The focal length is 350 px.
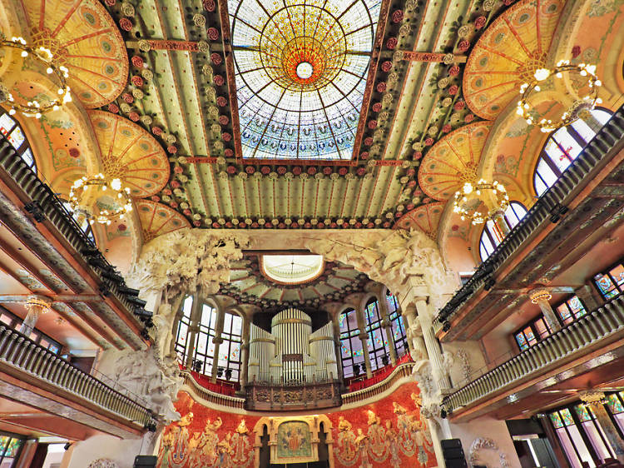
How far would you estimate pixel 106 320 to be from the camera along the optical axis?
12344mm

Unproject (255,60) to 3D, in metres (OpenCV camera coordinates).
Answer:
(-1.97, -6.01, 12.28)

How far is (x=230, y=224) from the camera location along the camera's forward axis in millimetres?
17578

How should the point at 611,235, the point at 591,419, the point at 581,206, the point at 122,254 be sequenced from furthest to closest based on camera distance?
the point at 122,254 → the point at 591,419 → the point at 611,235 → the point at 581,206

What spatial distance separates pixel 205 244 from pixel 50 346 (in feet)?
23.8

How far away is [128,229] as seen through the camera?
16.3 meters

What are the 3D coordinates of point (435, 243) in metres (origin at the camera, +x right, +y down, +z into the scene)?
(6.29, 0.49, 18.05)

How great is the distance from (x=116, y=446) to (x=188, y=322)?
959 cm

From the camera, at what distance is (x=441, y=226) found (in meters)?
17.8

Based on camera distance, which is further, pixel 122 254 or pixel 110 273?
pixel 122 254

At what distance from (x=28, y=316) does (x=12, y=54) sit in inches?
282

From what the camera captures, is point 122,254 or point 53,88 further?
point 122,254

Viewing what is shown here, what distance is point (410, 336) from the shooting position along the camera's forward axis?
54.0 feet

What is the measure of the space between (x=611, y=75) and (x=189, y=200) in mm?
15898

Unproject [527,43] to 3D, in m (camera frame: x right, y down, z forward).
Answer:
(6.68, -5.88, 10.97)

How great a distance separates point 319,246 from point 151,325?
830cm

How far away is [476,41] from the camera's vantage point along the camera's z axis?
11.1m

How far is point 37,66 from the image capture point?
10.5 metres

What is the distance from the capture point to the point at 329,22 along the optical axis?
1148 cm

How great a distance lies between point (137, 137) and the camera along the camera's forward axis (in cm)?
1321

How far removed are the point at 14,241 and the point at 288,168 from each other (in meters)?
9.56

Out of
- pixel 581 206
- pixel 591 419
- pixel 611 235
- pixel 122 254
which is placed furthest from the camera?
pixel 122 254

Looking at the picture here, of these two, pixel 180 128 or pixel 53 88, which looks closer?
pixel 53 88
